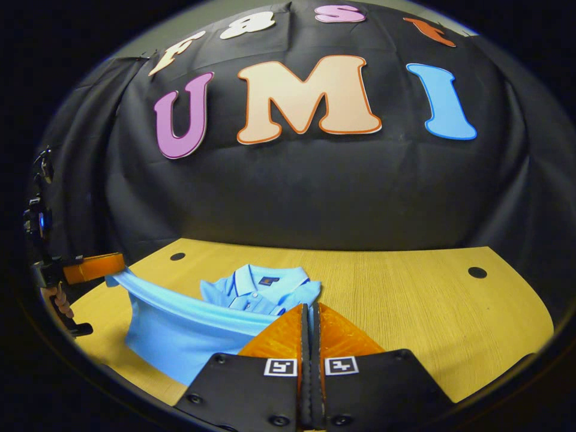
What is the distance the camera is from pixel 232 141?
474 millimetres

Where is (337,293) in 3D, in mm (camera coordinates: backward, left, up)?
(-329, -91, -167)

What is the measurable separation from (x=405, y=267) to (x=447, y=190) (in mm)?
257

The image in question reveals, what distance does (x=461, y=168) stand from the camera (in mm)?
331

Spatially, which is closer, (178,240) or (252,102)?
(252,102)

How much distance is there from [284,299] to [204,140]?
0.516 metres

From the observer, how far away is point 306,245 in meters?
0.537

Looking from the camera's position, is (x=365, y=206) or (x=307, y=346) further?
(x=365, y=206)

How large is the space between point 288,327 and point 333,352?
0.122 feet

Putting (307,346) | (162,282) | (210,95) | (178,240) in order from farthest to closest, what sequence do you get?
1. (178,240)
2. (210,95)
3. (162,282)
4. (307,346)

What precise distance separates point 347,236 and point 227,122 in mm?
490

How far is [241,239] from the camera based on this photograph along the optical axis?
1.934 ft

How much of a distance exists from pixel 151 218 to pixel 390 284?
0.853m

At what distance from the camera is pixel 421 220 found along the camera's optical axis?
41.3cm

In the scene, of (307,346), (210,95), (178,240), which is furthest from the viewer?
(178,240)

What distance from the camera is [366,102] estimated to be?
367 millimetres

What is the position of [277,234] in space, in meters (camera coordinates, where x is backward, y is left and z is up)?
(-0.548, 0.031, -0.061)

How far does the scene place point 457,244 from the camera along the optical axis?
0.399 meters

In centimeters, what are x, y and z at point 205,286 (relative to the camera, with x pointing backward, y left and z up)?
(-35.3, 17.9, -16.5)

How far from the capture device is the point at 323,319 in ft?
0.351

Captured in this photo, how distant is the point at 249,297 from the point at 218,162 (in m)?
0.404

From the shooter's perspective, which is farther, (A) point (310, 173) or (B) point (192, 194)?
(B) point (192, 194)

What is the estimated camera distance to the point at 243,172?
0.497m
